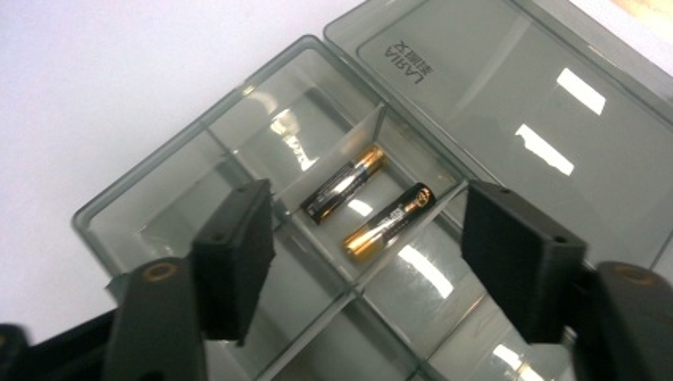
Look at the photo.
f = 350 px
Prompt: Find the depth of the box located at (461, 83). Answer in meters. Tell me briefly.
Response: In camera coordinates, the box located at (461, 83) has a depth of 0.193 meters.

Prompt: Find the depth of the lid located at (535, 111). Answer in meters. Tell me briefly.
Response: In camera coordinates, the lid located at (535, 111) has a depth of 0.191 meters.

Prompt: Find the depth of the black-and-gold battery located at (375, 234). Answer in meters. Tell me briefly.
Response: In camera coordinates, the black-and-gold battery located at (375, 234) has a depth of 0.162 meters.

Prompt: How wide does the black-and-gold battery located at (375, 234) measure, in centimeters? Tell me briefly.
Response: The real width of the black-and-gold battery located at (375, 234) is roughly 1.2 centimeters.

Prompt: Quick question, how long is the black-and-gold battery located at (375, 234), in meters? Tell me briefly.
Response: End to end, the black-and-gold battery located at (375, 234) spans about 0.049 meters.

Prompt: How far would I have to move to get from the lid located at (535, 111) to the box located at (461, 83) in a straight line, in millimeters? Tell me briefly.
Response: From the lid located at (535, 111) to the box located at (461, 83) it is 44 millimeters.

